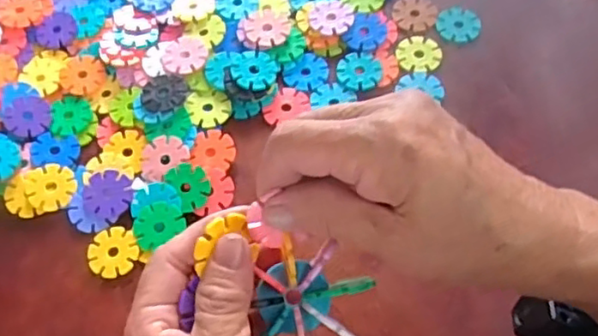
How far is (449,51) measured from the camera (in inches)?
17.89

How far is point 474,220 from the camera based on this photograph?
0.731ft

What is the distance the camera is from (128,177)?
0.401m

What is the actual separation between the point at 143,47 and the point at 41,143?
0.318ft

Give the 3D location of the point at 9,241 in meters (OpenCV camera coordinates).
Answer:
(-0.182, 0.046, 0.386)

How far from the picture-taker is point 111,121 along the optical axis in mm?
426

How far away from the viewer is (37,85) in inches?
17.23

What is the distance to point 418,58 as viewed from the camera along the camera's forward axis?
449 mm

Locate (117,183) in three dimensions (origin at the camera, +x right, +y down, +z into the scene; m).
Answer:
(-0.116, 0.010, 0.399)

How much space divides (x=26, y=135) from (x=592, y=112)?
0.369m

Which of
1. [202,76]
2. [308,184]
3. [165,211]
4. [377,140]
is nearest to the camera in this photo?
[377,140]

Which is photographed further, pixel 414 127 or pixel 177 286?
pixel 177 286

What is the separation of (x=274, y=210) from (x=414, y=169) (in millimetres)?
62

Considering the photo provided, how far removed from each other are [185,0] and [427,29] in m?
0.175

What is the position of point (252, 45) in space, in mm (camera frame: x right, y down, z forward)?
(-33, -84, 446)

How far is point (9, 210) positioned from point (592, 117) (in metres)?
0.374

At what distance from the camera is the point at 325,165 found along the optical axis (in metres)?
0.236

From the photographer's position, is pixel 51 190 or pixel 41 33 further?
pixel 41 33

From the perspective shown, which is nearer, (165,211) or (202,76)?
(165,211)

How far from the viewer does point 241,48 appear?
44.5cm

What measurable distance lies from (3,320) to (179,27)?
23.2cm

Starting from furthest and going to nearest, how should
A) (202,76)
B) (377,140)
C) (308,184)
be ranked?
(202,76) > (308,184) > (377,140)

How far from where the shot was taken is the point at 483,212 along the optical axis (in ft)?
0.735
